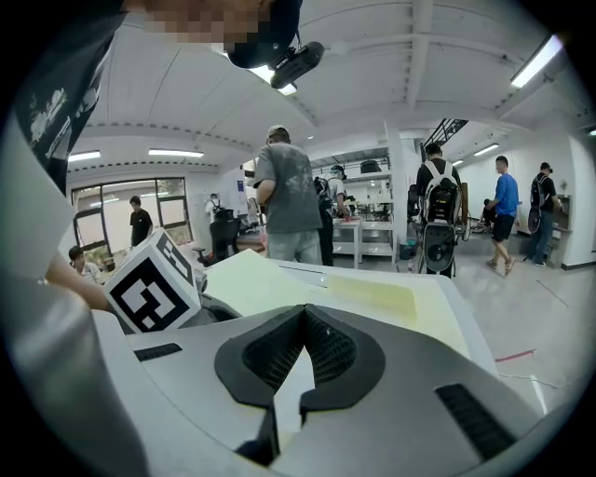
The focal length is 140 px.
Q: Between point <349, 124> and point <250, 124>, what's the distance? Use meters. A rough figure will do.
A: About 1.97 meters.
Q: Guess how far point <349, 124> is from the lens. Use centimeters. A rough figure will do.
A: About 222 centimeters.
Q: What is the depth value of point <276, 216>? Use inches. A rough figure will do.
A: About 34 inches.
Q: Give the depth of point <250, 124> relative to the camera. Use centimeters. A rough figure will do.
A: About 230 centimeters.
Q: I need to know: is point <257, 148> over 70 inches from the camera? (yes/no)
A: Yes.
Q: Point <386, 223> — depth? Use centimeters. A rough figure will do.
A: About 232 centimeters.
